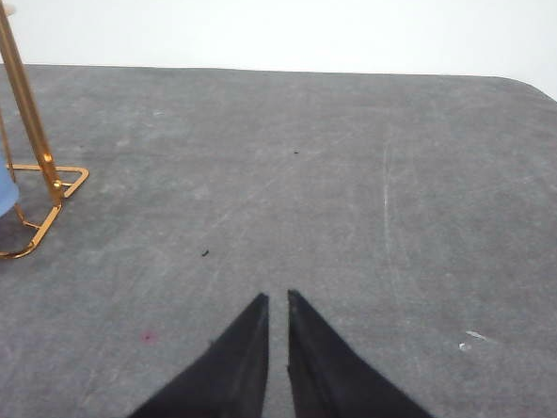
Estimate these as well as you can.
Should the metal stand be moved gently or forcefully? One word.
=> Gently
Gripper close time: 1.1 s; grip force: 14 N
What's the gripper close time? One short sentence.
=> The gripper close time is 1.1 s.
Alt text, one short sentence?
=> A gold metal stand with a light blue object sits at the left edge of a mostly empty grey surface.
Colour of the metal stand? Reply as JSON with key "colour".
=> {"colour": "gold"}
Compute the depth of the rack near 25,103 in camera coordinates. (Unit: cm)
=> 30.1 cm.
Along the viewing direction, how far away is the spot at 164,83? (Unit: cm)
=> 62.3 cm.
